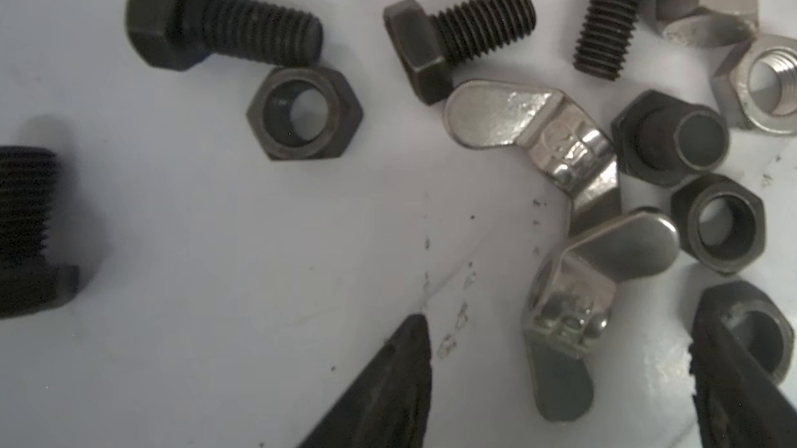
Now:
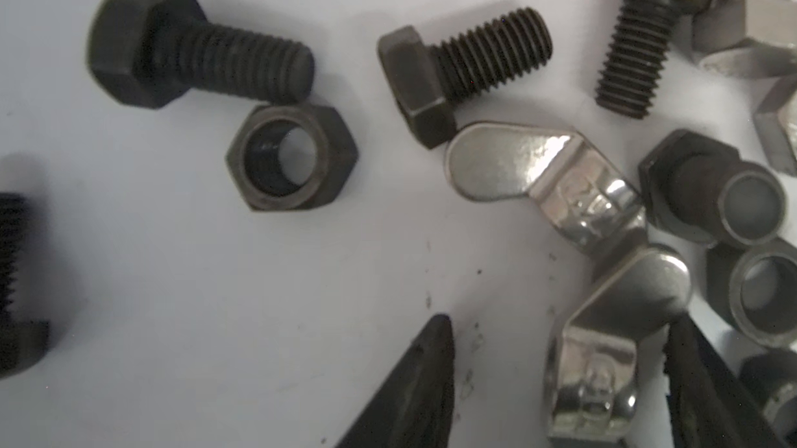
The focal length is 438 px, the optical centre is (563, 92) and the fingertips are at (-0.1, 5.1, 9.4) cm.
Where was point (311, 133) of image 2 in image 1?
[323, 91]
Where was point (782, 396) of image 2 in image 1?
[734, 312]
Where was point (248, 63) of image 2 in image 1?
[267, 29]
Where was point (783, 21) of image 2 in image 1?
out of view
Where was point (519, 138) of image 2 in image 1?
[509, 93]
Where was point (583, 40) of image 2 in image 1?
[563, 14]
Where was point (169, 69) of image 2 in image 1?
[196, 34]
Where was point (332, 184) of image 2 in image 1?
[342, 137]
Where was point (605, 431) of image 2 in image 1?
[577, 346]
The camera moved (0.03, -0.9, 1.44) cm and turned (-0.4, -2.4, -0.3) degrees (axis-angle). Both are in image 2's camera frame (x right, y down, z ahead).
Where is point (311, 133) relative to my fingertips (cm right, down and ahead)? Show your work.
Match in image 1: (323, 91)
Lens distortion: small, but non-square pixels can throw off triangulation
Depth ~ 8.9 cm
Right of the camera = (x - centre x) * depth / focal length = (311 - 563) * 8.9 / 438 = -5.1 cm
Down from the camera = (y - centre y) * depth / focal length = (133 - 92) * 8.9 / 438 = 0.8 cm
Offset = (right, down, depth) - fingertips = (-5.1, 0.8, 8.9) - (-0.1, 5.1, 9.4) = (-5.0, -4.3, -0.5) cm
Between the fingers? no
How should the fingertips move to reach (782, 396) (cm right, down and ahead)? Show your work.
Match in image 1: (734, 312)
Lens distortion: small
Corrected for the turn = (734, 312) rotated by (0.4, 2.4, 0.3) degrees = (754, 313)
Shift in y = 313 - 396 = -83 px
Pixels from centre = 313 - 92 = 221 px
Depth = (focal length * move down - pixels from centre * move ahead) / shift = (438 * (-0.9) - 221 * 1.44) / (-83) = (-394.2 - 318.24) / (-83) = -712.44 / (-83) = 8.6 cm
Right of the camera ~ 4.3 cm
Down from the camera ~ 5.6 cm
Offset = (right, down, depth) - fingertips = (4.3, 5.6, 8.6) - (-0.1, 5.1, 9.4) = (4.4, 0.5, -0.8) cm
Between the fingers? maybe
